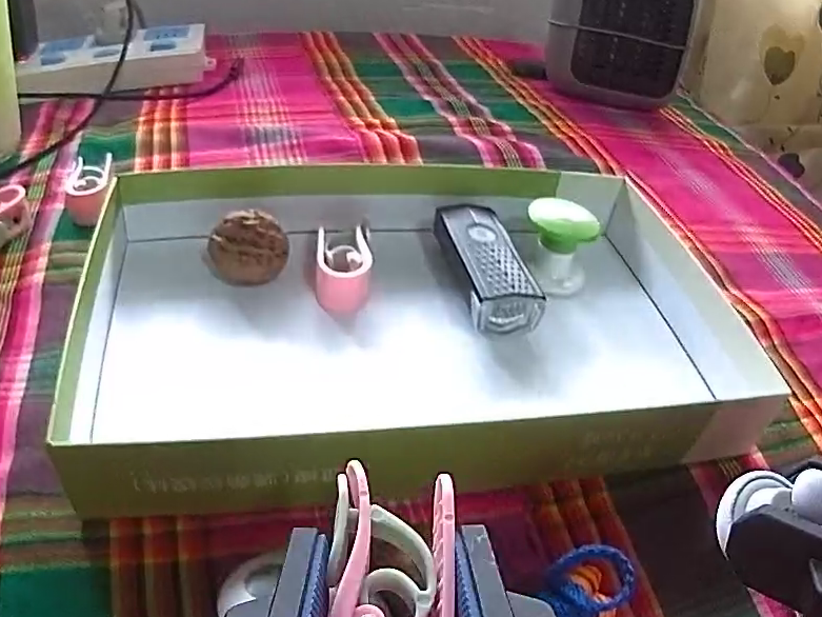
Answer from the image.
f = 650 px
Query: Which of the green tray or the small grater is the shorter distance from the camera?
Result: The green tray is closer.
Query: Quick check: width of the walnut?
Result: It's about 3.2 centimetres across.
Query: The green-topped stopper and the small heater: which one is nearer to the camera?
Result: Should be the green-topped stopper.
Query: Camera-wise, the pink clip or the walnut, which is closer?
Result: The pink clip sits closer.
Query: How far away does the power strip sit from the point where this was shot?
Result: 38.2 centimetres.
